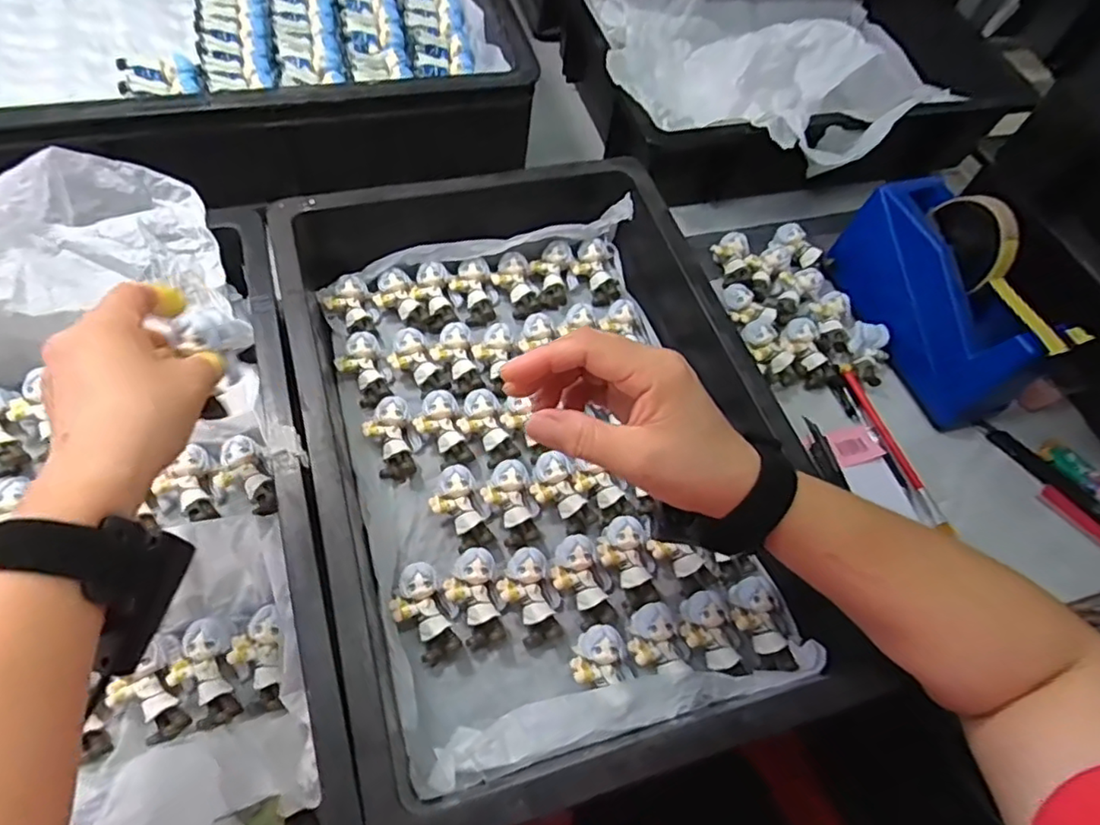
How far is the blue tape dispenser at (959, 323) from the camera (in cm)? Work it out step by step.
Edges: (878, 187), (1020, 392)
Real size ≈ 21.5 cm
Apparent size = √((1020 − 878)² + (392 − 187)²) = 249 px
Focal length ≈ 600 px
Depth = focal length × real size / apparent size = 600 × 21.5 / 249 = 51.8 cm
